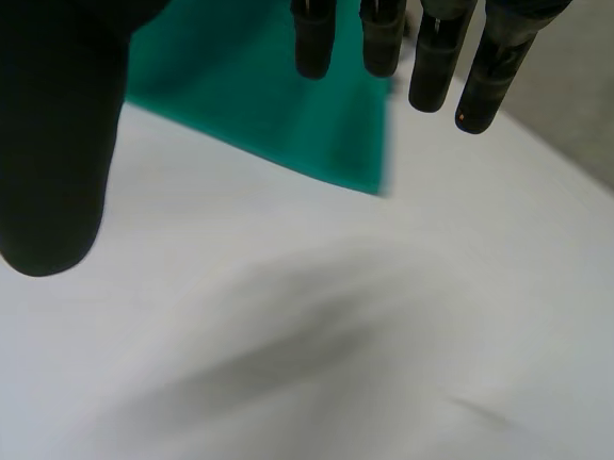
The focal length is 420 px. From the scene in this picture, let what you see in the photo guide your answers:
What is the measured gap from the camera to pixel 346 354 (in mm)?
260

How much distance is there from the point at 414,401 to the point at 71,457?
18.2cm

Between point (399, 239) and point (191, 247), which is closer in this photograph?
point (191, 247)

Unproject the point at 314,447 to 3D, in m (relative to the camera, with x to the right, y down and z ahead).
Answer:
(0.004, 0.111, 0.214)

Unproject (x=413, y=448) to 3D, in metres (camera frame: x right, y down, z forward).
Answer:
(0.058, 0.121, 0.232)

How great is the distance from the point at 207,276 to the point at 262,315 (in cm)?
4.4

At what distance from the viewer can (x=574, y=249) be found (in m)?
0.46

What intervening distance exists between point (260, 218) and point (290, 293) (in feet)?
0.23

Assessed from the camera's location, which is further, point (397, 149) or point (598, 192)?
point (598, 192)

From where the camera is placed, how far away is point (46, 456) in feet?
0.59

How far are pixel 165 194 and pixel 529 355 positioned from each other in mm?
294

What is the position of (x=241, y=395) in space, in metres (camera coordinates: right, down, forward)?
(-0.035, 0.088, 0.221)

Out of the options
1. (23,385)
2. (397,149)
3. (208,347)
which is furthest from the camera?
(397,149)

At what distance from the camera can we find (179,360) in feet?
0.73

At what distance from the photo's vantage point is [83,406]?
0.20 meters

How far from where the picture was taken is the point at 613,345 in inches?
14.17

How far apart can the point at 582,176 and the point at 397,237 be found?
0.45 m

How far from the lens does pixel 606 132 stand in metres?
0.61

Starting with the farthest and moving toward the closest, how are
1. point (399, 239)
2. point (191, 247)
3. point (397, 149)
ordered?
point (397, 149) → point (399, 239) → point (191, 247)

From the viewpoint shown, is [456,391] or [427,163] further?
[427,163]

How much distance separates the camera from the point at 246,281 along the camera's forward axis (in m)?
0.27

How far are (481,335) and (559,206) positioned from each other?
0.30 meters

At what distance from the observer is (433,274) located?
34.3 cm
